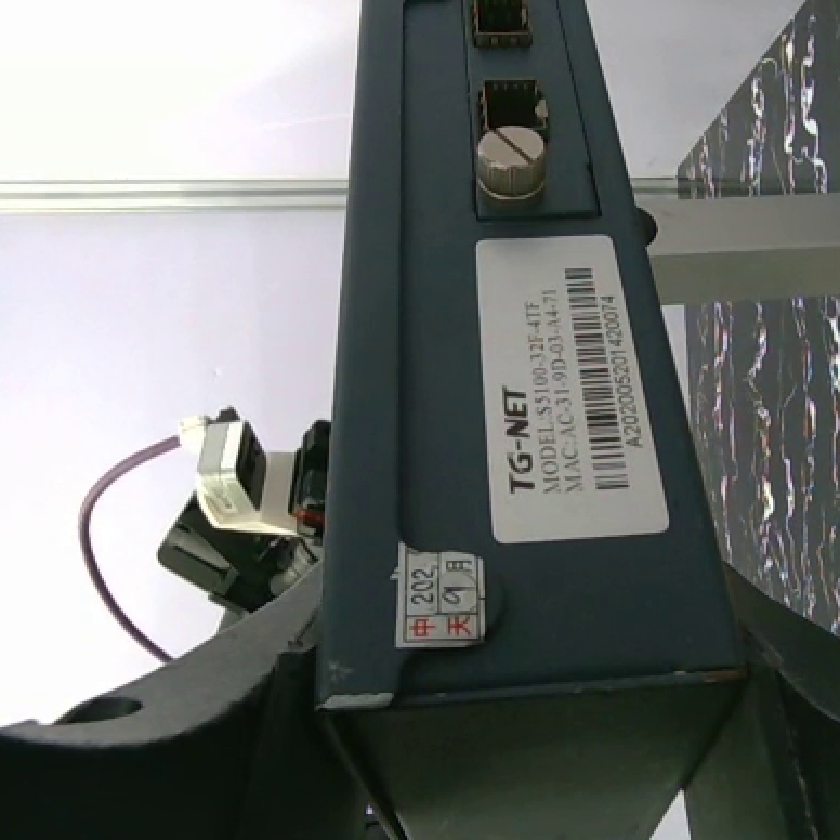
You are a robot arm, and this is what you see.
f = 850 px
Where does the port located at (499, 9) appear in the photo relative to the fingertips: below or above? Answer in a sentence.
The port located at (499, 9) appears above the fingertips in the photo.
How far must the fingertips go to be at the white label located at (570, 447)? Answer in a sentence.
Right now, the white label located at (570, 447) is 51 mm from the gripper tips.
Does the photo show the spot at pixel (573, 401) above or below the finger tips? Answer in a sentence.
In the photo, the spot at pixel (573, 401) is above the finger tips.
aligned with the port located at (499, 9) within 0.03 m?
No
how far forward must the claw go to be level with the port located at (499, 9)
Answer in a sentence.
The forward offset of the port located at (499, 9) from the gripper's fingertips along the approach axis is 80 mm.
